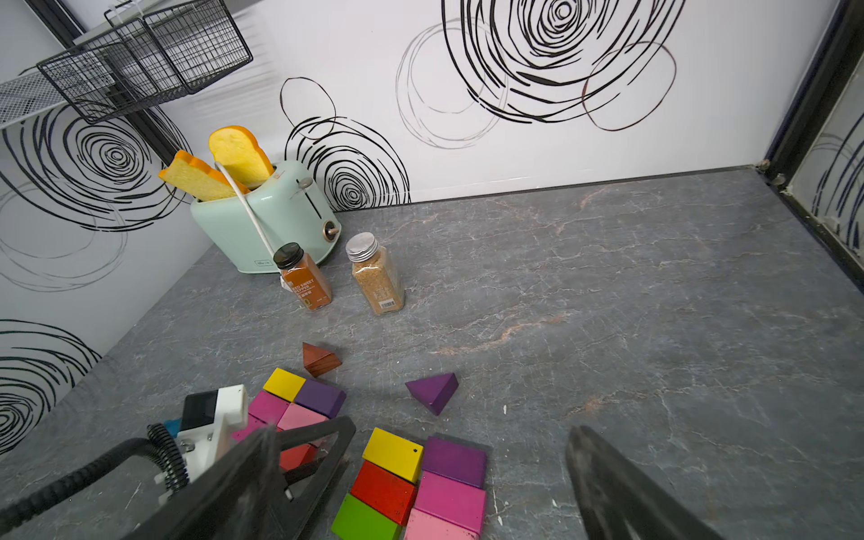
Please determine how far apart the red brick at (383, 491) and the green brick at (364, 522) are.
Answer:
I'd say 2.7 centimeters.
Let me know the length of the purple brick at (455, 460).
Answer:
That's around 6.1 centimeters.
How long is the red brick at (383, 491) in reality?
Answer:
I'd say 6.1 centimeters.
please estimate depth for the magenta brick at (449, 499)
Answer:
The camera is 27.1 centimeters from the magenta brick at (449, 499).
